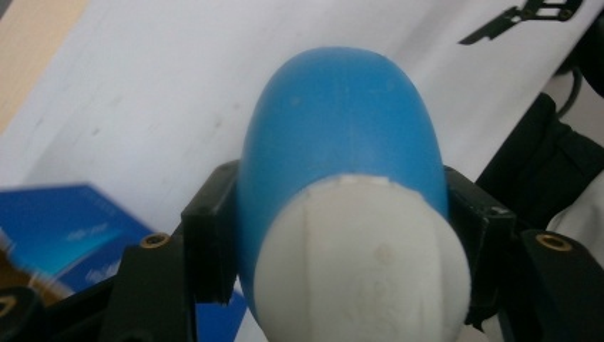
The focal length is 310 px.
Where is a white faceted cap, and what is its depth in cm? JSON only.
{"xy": [361, 280], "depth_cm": 5.1}
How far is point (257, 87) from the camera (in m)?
0.366
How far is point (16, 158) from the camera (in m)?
0.371
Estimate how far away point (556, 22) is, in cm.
36.0
